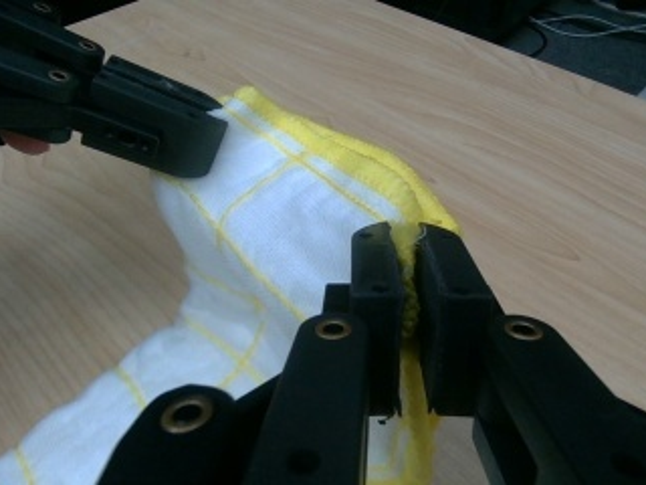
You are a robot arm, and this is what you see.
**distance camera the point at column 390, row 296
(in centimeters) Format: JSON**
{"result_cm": 7.2}

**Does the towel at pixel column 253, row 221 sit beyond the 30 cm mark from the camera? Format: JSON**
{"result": false}

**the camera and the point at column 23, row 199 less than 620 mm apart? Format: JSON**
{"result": true}

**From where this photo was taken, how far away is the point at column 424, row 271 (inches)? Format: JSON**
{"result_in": 3.3}

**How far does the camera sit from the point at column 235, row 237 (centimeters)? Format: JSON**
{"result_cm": 12.6}

